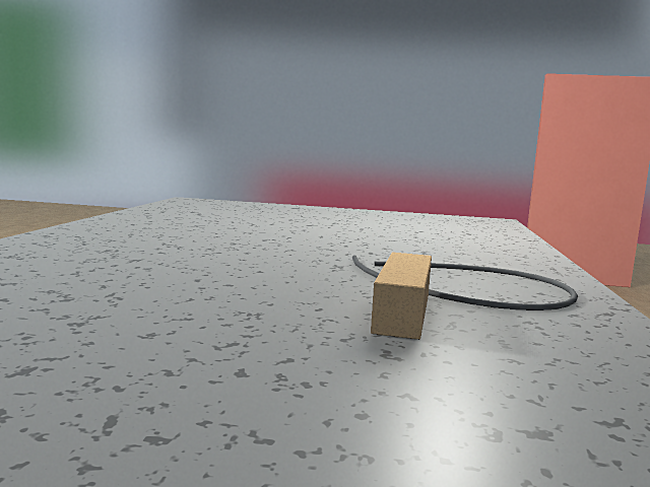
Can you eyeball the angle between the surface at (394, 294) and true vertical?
0°
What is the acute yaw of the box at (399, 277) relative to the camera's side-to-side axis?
77°
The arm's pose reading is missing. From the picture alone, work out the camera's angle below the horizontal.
11°
